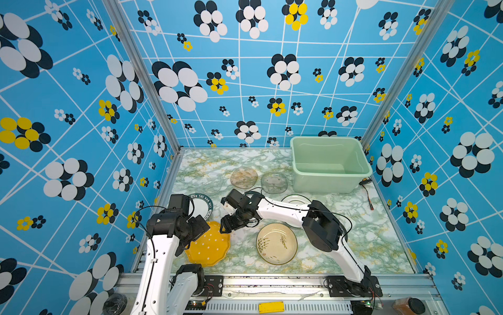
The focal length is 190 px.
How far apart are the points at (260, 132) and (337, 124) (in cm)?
45.6
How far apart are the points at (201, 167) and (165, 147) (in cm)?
24.8
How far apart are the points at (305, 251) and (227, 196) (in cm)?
42.5
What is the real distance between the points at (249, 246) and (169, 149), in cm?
76.6
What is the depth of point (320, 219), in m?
0.60
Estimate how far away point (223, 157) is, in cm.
118.3
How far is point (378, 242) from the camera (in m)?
0.86
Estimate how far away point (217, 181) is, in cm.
107.3
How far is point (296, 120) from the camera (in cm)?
111.8
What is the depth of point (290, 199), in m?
0.99
